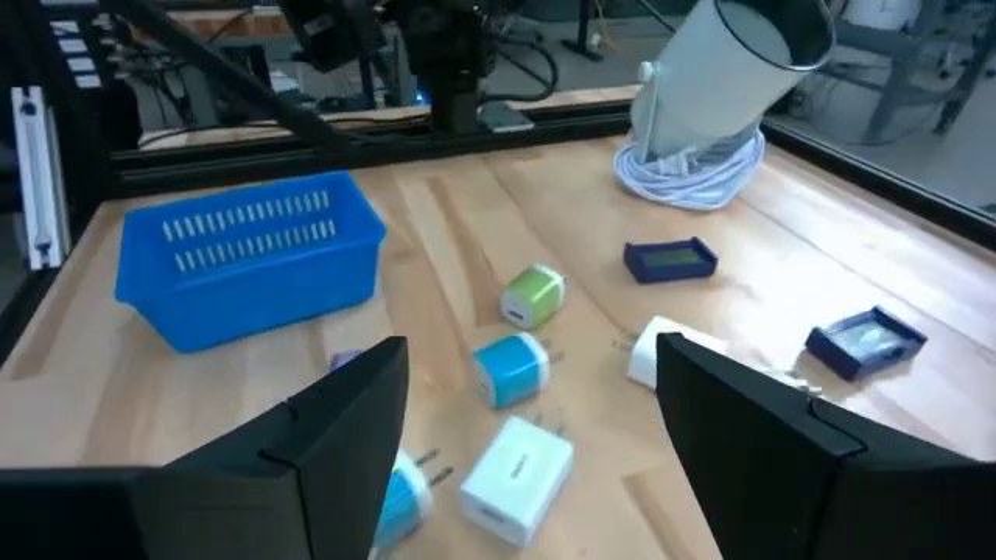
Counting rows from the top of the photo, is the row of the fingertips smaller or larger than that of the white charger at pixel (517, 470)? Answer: smaller
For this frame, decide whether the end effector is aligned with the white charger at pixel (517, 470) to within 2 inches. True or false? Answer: false
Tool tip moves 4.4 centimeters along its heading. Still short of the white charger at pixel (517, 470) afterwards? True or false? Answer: true
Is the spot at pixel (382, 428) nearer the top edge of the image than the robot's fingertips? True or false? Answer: false
